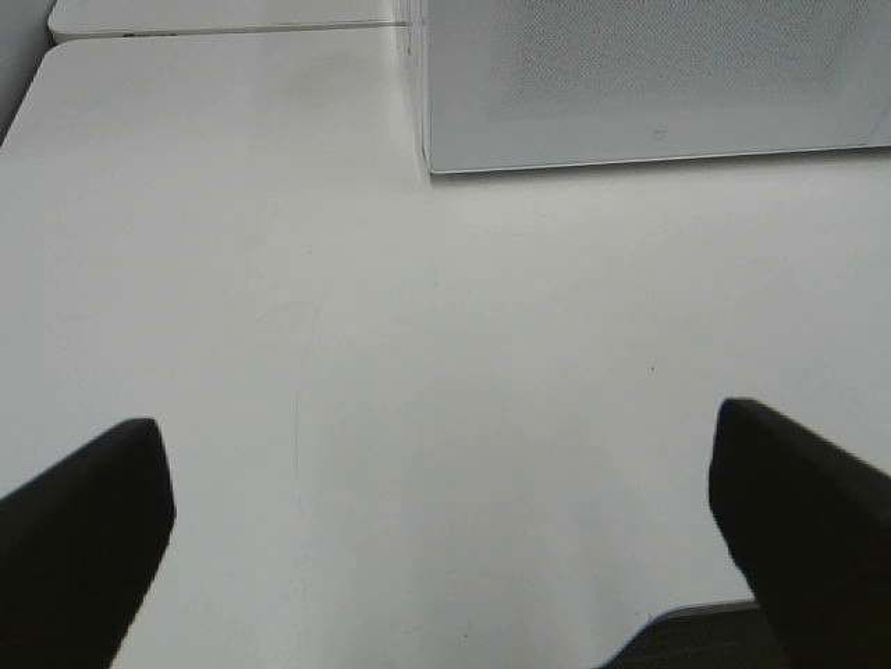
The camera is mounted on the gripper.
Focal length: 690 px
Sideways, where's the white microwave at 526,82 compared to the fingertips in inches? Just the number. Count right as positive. +2.5
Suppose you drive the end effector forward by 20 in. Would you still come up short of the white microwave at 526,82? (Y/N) N.
